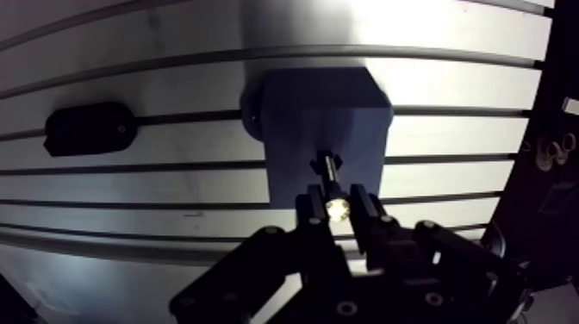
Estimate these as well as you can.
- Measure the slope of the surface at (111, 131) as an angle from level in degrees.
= 15
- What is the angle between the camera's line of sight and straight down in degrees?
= 36
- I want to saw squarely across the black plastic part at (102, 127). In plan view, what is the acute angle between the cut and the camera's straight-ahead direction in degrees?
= 1
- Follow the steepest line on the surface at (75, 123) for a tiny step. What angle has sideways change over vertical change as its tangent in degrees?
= 56
